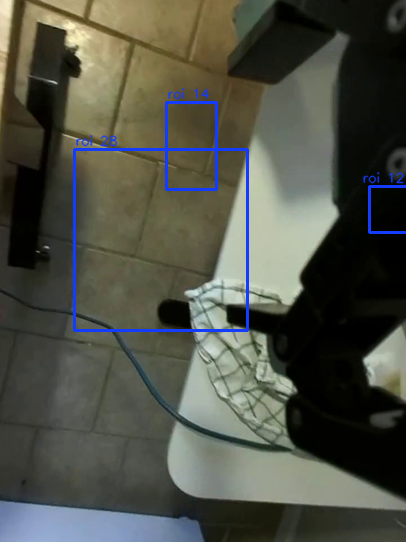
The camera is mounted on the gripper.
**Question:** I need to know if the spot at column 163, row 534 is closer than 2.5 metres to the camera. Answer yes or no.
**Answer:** Yes

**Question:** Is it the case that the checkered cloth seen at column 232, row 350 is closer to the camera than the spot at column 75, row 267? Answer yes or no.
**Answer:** Yes

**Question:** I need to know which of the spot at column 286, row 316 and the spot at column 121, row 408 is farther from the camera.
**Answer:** The spot at column 121, row 408

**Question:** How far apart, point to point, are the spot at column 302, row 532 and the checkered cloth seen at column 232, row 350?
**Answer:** ~1.2 metres

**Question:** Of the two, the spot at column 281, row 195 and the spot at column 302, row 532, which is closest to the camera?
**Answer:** The spot at column 281, row 195

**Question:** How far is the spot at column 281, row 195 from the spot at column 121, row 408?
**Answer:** ~1.1 metres

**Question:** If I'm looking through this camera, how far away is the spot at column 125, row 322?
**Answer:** ~1.4 metres

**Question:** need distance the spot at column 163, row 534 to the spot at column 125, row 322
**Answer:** ~0.7 metres

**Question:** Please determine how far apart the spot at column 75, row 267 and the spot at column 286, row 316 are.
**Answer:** ~1.3 metres

